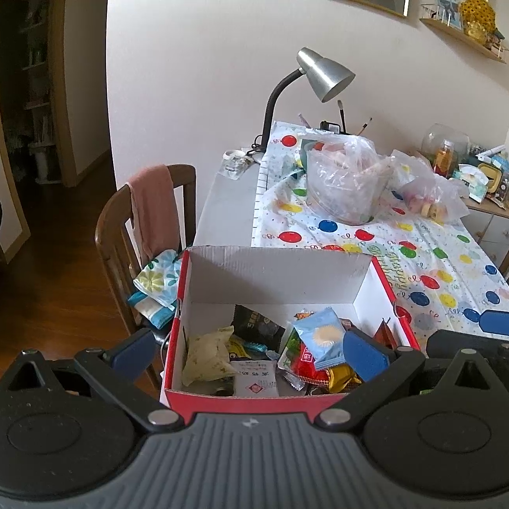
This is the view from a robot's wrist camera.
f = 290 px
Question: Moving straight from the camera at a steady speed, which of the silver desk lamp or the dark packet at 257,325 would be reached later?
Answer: the silver desk lamp

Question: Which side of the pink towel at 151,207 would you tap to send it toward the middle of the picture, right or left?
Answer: left

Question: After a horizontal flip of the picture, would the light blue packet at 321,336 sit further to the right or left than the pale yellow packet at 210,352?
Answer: left

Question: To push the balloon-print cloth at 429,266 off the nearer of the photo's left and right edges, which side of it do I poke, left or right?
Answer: left

